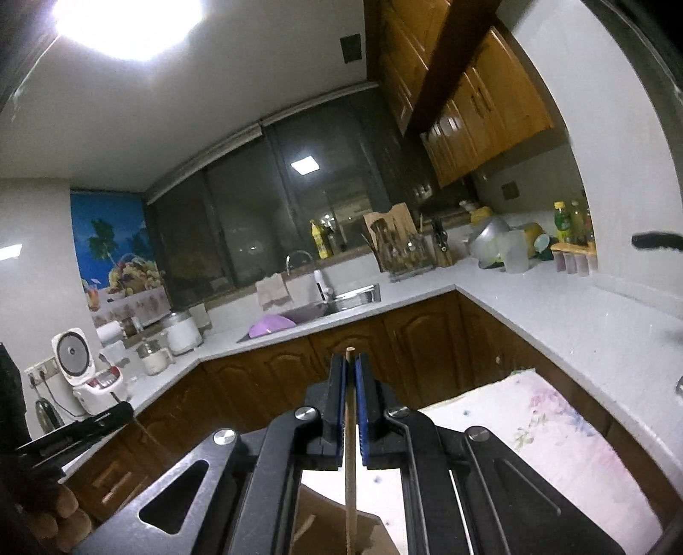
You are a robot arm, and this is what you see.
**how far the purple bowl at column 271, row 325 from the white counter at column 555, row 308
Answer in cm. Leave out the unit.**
133.6

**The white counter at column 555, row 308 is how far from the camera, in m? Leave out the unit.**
0.522

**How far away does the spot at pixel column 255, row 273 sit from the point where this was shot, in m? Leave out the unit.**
1.920

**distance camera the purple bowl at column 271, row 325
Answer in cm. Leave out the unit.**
143.9

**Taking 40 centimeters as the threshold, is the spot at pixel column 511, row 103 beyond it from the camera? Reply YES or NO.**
YES

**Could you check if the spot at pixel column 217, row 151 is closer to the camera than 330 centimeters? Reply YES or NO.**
YES

